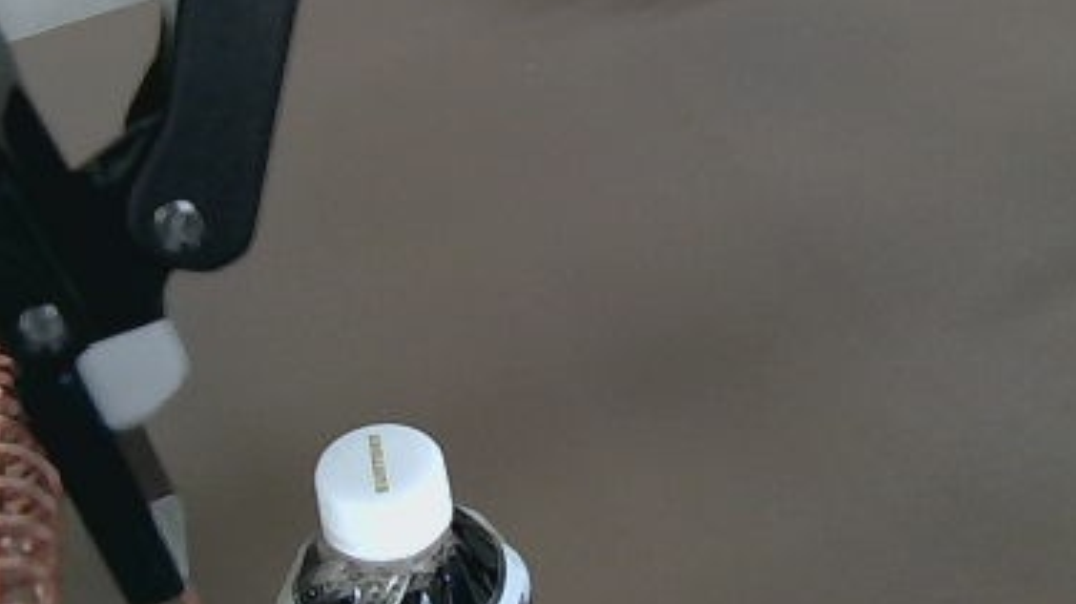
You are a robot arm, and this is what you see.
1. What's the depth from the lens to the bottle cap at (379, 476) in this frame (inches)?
12.0 inches
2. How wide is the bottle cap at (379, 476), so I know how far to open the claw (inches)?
1.2 inches
